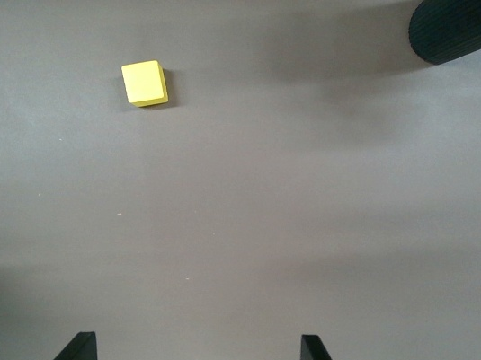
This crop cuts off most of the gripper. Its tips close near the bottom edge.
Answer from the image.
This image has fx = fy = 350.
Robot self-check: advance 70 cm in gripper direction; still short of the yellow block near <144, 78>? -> No.
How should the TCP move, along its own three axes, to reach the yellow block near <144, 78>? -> 94 mm to the left; 208 mm up; 325 mm forward.
